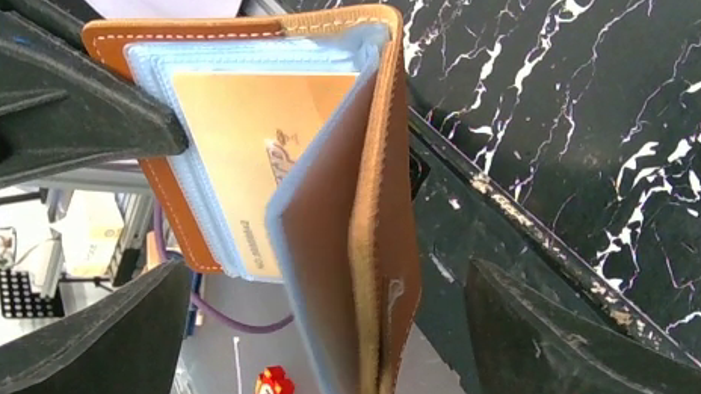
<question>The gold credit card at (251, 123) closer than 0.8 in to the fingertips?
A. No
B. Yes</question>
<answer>A</answer>
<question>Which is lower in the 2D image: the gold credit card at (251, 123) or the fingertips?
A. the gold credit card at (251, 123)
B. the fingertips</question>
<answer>B</answer>
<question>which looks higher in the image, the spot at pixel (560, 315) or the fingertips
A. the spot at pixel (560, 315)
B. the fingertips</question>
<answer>B</answer>
